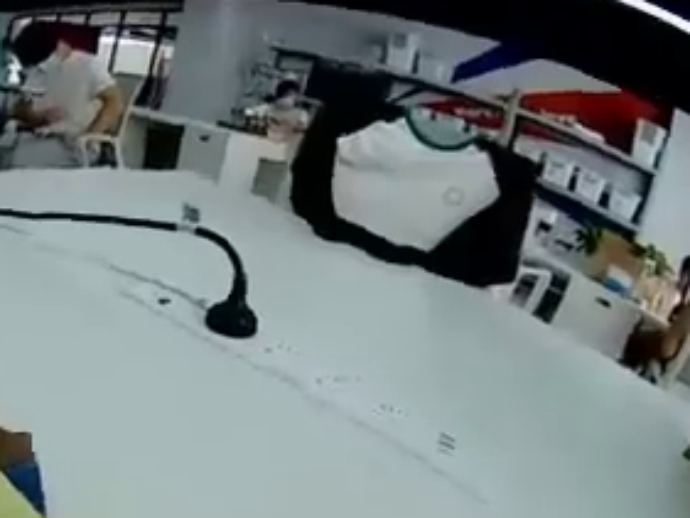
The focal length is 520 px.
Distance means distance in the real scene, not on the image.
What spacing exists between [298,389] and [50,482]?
6.74 inches

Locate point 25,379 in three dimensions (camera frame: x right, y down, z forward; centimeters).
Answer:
(-15.9, 5.6, 21.9)

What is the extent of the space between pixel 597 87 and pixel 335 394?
5292mm

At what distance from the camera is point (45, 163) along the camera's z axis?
1.99m

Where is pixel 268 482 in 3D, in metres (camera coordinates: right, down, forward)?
(-0.032, 0.100, 0.216)

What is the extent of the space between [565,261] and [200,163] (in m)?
2.38

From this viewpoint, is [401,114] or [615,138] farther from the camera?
[615,138]

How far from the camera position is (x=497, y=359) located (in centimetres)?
51.9

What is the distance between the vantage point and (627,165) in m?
4.32

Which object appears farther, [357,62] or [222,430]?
[357,62]

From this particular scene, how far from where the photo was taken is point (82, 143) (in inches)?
82.48

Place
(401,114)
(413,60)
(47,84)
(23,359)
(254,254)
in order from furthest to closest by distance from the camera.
(413,60) → (47,84) → (401,114) → (254,254) → (23,359)

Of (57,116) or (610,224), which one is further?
(610,224)

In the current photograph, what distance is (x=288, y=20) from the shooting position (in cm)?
576.1

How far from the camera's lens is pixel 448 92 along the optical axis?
5.15 meters

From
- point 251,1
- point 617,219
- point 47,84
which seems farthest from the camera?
point 251,1

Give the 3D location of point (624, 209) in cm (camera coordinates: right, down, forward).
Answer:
(256.3, -56.7, 423.2)

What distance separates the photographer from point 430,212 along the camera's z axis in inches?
37.75

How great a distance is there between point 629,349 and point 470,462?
8.626 ft

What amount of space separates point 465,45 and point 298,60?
194.3 cm

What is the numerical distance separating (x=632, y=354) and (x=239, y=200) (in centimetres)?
243.6

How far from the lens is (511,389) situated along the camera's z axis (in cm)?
45.7

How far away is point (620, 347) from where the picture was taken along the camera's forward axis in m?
2.39
